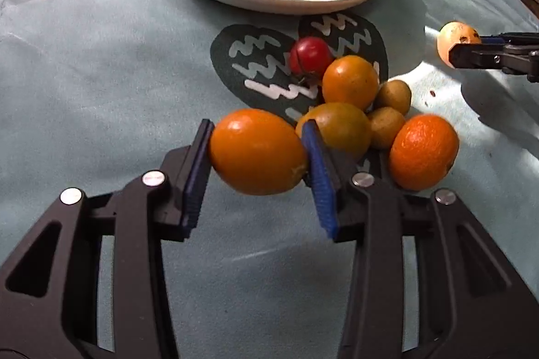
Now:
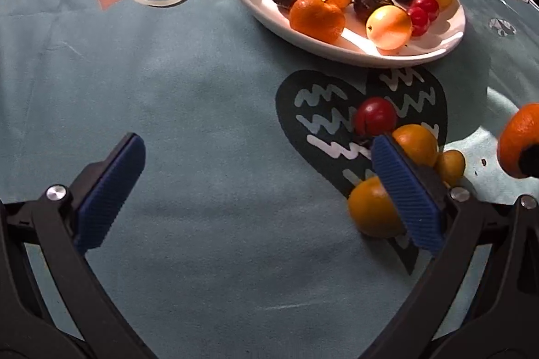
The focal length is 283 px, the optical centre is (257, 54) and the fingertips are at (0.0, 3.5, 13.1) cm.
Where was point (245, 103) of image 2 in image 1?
[181, 58]
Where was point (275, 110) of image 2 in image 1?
[211, 61]
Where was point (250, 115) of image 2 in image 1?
[187, 69]
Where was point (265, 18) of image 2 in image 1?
out of view
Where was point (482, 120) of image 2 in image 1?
[424, 56]
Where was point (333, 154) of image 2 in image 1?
[272, 95]
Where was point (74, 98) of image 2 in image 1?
[23, 81]
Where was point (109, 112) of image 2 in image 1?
[56, 87]
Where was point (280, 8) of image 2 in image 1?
out of view
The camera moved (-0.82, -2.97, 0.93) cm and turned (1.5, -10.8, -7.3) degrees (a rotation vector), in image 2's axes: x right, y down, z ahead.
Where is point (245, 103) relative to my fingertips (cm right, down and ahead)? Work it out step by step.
Match in image 1: (181, 58)
Lens distortion: small
Without the rotation = (181, 58) rotated by (-1.5, 10.8, 7.3) degrees = (236, 59)
Disparity in y = 59 - 103 = -44 px
Pixels from centre = 59 - 54 = 5 px
Depth = (focal length * move down - pixels from centre * move ahead) / disparity = (283 * (-2.97) - 5 * 0.93) / (-44) = (-840.51 - 4.65) / (-44) = -845.16 / (-44) = 19.2 cm
Right of the camera = (x - centre x) * depth / focal length = (245 - 257) * 19.2 / 283 = -0.8 cm
Down from the camera = (y - centre y) * depth / focal length = (103 - 54) * 19.2 / 283 = 3.3 cm
Offset = (right, down, depth) - fingertips = (-0.8, 3.3, 19.2) - (0.0, 3.5, 13.1) = (-0.8, -0.2, 6.1) cm
Would closing now pinch that exact spot? no
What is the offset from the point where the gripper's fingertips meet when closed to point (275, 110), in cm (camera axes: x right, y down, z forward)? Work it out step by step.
Match in image 1: (211, 61)
Lens distortion: small
Without the rotation = (211, 61) rotated by (-1.5, 10.8, 7.3) degrees = (264, 66)
Disparity in y = 66 - 110 = -44 px
Pixels from centre = 66 - 54 = 12 px
Depth = (focal length * move down - pixels from centre * move ahead) / disparity = (283 * (-2.97) - 12 * 0.93) / (-44) = (-840.51 - 11.16) / (-44) = -851.67 / (-44) = 19.4 cm
Right of the camera ≈ 1.3 cm
Down from the camera ≈ 4.0 cm
Offset = (right, down, depth) - fingertips = (1.3, 4.0, 19.4) - (0.0, 3.5, 13.1) = (1.3, 0.5, 6.3) cm
Would closing now pinch that exact spot? no
